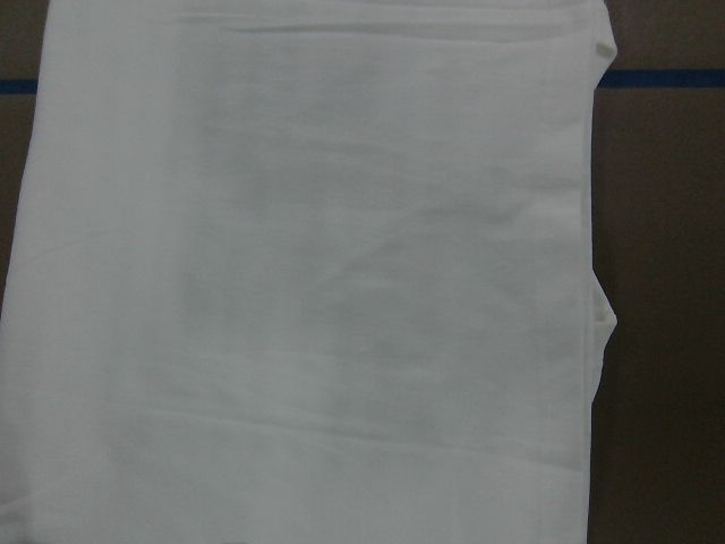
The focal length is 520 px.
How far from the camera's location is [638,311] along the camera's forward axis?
0.892ft

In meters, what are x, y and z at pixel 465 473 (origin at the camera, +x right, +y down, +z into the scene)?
(0.053, 0.106, 0.274)

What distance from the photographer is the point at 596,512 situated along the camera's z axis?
0.870 ft

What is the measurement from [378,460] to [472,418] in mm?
55

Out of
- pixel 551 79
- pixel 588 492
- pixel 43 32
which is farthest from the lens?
pixel 43 32

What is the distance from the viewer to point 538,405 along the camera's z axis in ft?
0.889

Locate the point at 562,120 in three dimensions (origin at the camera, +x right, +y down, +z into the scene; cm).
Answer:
(10.7, -8.1, 28.2)

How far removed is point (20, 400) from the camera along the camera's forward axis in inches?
12.43

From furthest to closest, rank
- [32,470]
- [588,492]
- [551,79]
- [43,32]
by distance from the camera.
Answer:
[43,32] > [32,470] > [551,79] > [588,492]

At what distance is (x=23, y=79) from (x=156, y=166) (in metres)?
0.117

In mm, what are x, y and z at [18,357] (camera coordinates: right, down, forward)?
(-210, 53, 318)

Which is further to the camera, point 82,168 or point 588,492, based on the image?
point 82,168

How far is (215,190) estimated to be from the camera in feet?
1.016

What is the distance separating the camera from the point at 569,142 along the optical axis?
0.920 ft

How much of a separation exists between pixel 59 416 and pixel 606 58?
14.67 inches

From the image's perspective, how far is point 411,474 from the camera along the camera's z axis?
279 millimetres

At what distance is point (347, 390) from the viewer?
0.288 m

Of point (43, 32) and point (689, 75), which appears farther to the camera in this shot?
point (43, 32)

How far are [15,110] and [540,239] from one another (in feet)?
1.108

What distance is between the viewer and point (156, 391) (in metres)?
0.304

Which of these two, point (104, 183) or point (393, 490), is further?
point (104, 183)

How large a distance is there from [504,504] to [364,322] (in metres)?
0.119

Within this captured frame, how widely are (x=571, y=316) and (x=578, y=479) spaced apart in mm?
82
